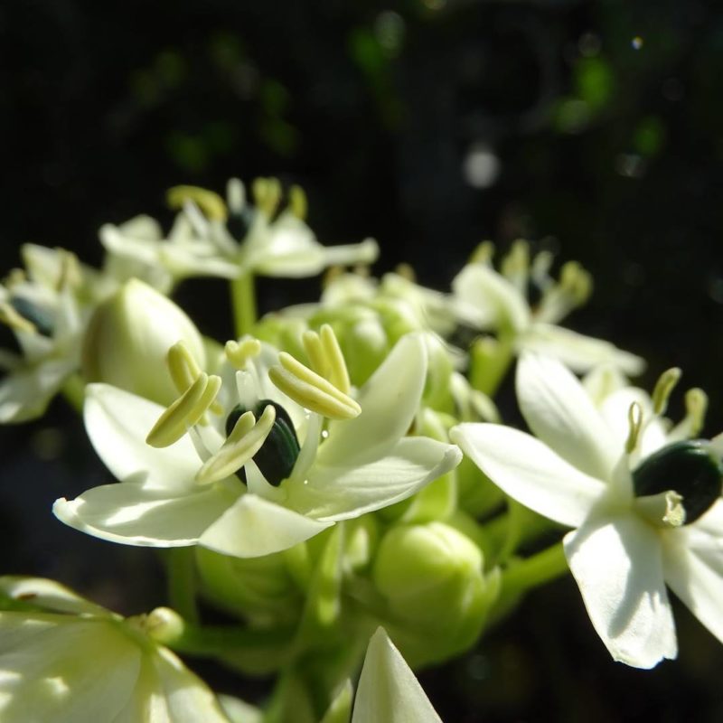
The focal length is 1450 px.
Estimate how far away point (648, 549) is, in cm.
11.2
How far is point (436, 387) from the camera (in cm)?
12.8
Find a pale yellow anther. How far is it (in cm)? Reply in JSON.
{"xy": [312, 389], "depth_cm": 10.6}
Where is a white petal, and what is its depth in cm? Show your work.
Position in the image: (145, 513)
Endpoints: (54, 513), (233, 501)
Span in the image = √((233 − 54)² + (513 − 501)²) = 179 px
Physical span ≈ 1.3 cm
Depth = focal length × physical span ÷ span in the image = 1450 × 1.3 ÷ 179 = 10.5 cm
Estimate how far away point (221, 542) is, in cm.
9.9
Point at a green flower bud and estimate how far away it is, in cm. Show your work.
Position in the image: (432, 589)
Endpoints: (416, 526), (448, 656)
Span in the image = √((448 − 416)² + (656 − 526)²) = 134 px
Physical span ≈ 1.1 cm
Depth = focal length × physical span ÷ span in the image = 1450 × 1.1 ÷ 134 = 11.9 cm
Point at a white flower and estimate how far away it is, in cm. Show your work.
Position in the image: (209, 458)
Endpoints: (57, 502), (455, 447)
Span in the image = √((455 − 57)² + (502 − 447)²) = 402 px
Physical span ≈ 3.0 cm
Depth = focal length × physical span ÷ span in the image = 1450 × 3.0 ÷ 402 = 10.8 cm
